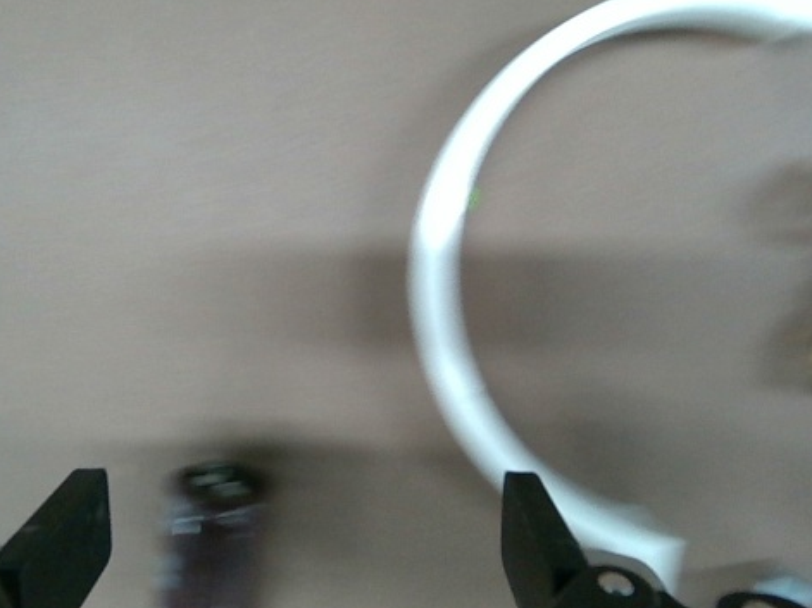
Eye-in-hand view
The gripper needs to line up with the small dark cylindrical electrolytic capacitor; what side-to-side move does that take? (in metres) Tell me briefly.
It comes to 0.027 meters to the left.
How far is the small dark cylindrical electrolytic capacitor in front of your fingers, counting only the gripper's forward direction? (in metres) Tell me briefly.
Roughly 0.021 meters ahead of the tips.
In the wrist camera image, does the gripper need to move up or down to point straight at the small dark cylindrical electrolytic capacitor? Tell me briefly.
That's a move down.
